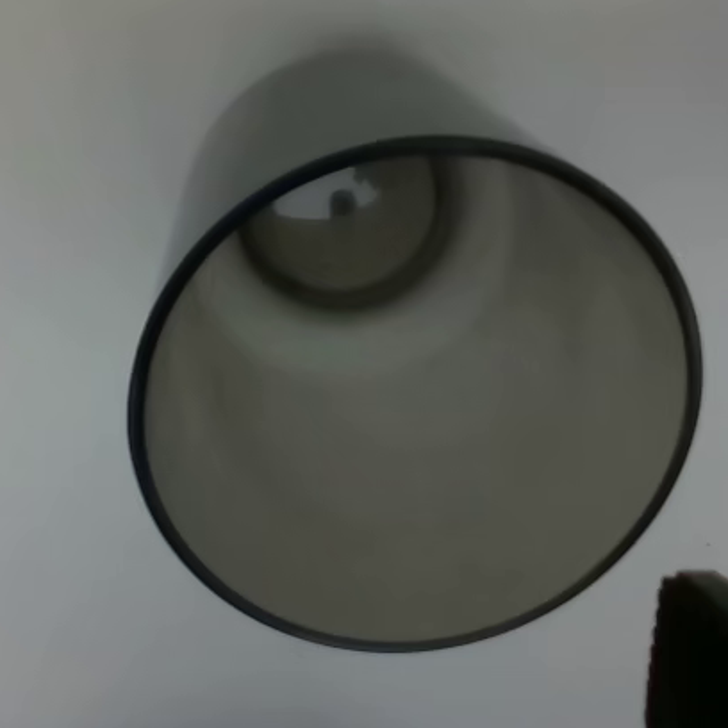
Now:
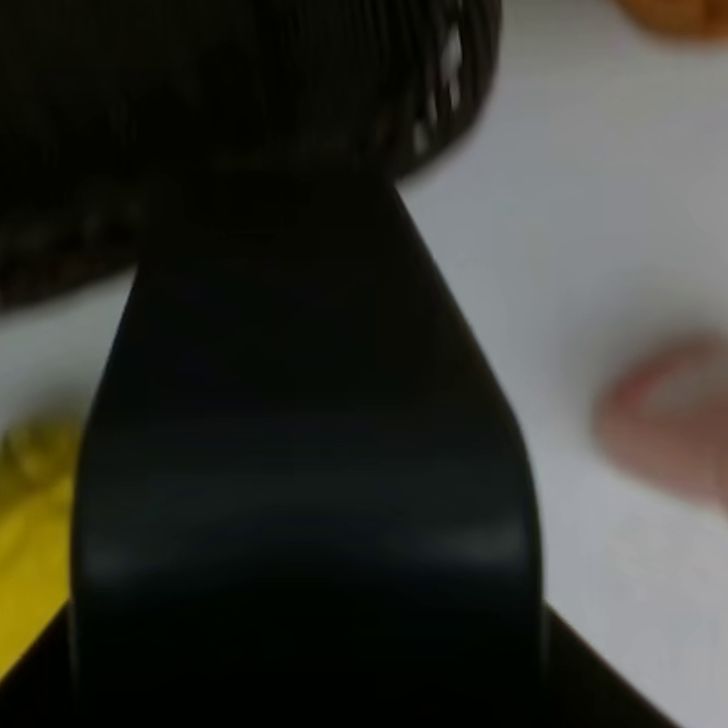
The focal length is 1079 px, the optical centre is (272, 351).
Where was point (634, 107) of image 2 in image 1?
out of view
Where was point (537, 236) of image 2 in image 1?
out of view
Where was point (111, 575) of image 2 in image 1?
moved
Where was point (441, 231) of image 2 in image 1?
out of view
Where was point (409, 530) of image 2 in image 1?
moved
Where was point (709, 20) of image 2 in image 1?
out of view
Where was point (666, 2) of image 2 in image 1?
out of view
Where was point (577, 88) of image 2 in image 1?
out of view
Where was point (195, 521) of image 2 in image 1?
moved
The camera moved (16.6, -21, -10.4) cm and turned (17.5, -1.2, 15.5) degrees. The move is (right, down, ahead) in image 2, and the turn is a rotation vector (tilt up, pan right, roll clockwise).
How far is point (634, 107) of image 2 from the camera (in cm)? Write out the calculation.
In image 1: out of view, so can't triangulate
Depth by eye: about 32.2 cm
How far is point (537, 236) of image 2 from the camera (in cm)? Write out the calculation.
In image 1: out of view, so can't triangulate
Depth by eye: about 32.3 cm
